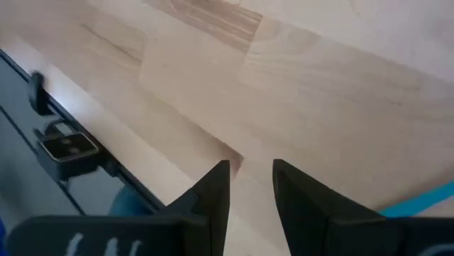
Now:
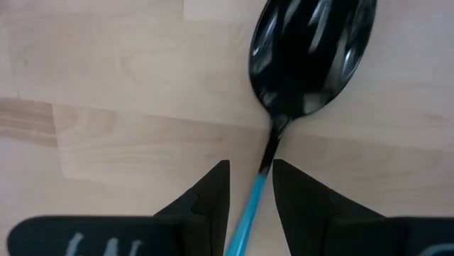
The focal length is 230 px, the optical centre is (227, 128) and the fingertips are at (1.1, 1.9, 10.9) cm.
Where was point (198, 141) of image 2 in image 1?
[391, 84]
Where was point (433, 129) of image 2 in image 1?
out of view
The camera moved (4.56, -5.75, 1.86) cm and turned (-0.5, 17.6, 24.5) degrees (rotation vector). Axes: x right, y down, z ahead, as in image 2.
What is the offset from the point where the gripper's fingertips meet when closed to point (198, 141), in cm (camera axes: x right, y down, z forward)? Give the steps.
Match in image 1: (391, 84)
Lens distortion: small
With the camera's turn undone = (391, 84) rotated by (0.5, -17.6, -24.5) degrees = (276, 46)
Shift in y = 46 − 141 = -95 px
Pixels from centre = 46 − 128 = -82 px
Depth = (focal length × move down − pixels from centre × move ahead) ÷ shift = (230 × (-5.75) − (-82) × 1.86) ÷ (-95) = (-1322.5 − (-152.52)) ÷ (-95) = -1169.98 ÷ (-95) = 12.3 cm
Right of the camera = (x − centre x) × depth ÷ focal length = (198 − 227) × 12.3 ÷ 230 = -1.6 cm
Down from the camera = (y − centre y) × depth ÷ focal length = (141 − 128) × 12.3 ÷ 230 = 0.7 cm
Offset = (right, down, depth) − fingertips = (-1.6, 0.7, 12.3) − (1.1, 1.9, 10.9) = (-2.7, -1.2, 1.4) cm
Would the fingertips close on that exact spot? no
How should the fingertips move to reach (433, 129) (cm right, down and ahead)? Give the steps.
Match in image 1: out of view, so can't triangulate
Depth by eye ≈ 10.1 cm
Right of the camera ≈ 9.2 cm
Down from the camera ≈ 0.0 cm
Offset = (right, down, depth) − fingertips = (9.2, 0.0, 10.1) − (1.1, 1.9, 10.9) = (8.1, -1.9, -0.8) cm
Would the fingertips close on that exact spot? no
